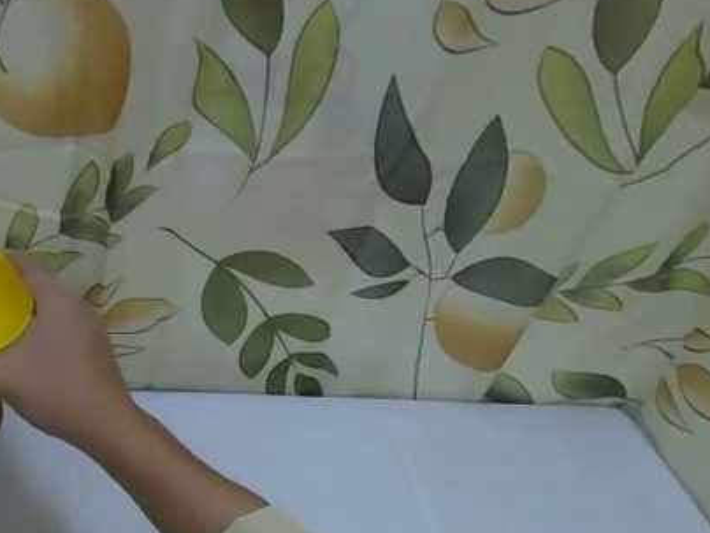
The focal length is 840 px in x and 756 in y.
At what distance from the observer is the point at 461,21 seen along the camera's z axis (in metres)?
0.604

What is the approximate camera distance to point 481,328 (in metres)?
0.795

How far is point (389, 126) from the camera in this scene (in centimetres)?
63.7

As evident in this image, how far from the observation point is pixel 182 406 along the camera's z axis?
0.749m

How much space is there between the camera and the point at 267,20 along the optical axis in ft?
1.828

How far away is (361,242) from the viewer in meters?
0.703

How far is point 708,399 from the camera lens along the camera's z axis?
0.798 meters

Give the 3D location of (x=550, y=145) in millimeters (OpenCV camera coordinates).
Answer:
(134, -95, 694)

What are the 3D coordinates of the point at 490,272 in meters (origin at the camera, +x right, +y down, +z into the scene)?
(0.106, 0.007, 0.762)

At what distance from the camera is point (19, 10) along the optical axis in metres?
0.500

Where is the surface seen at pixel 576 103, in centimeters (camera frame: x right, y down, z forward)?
(14.5, -12.3, 67.4)

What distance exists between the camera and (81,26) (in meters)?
0.521

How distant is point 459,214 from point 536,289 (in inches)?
4.25
